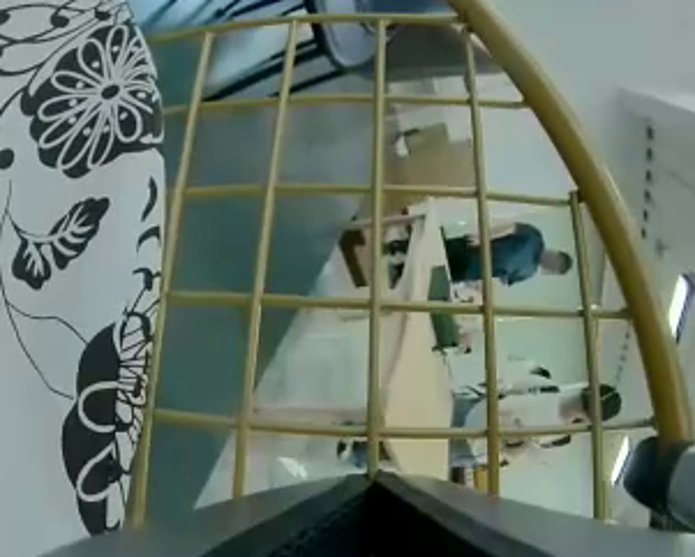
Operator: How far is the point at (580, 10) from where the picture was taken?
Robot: 243.5 cm
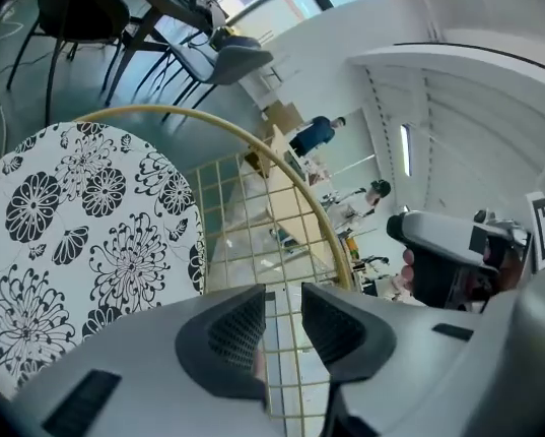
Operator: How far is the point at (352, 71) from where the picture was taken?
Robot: 224.8 cm
